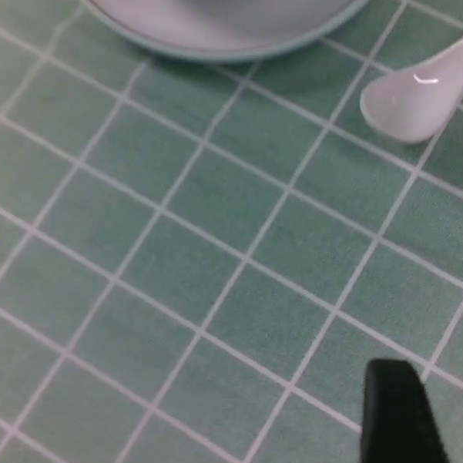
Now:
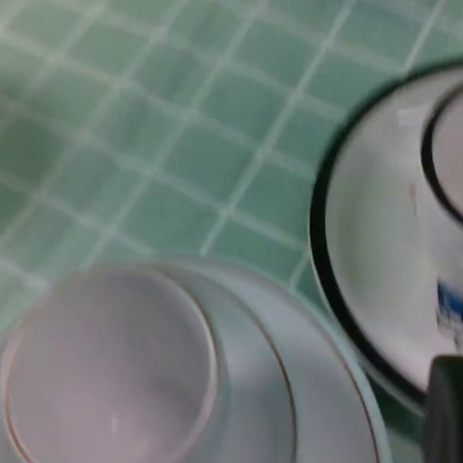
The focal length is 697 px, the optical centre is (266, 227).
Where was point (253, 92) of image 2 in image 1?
out of view
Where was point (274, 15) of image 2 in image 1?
out of view
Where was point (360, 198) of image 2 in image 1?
out of view
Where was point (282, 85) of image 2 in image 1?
out of view
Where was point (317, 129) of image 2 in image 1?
out of view
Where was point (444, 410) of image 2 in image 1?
on the gripper
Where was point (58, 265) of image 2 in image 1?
out of view
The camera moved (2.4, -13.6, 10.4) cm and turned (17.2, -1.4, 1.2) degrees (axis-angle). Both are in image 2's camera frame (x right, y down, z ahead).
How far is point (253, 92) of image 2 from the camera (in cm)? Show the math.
In image 1: out of view, so can't triangulate
Estimated depth ≈ 38.8 cm
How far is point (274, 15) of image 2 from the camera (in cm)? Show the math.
In image 1: out of view, so can't triangulate
Estimated depth ≈ 41.0 cm
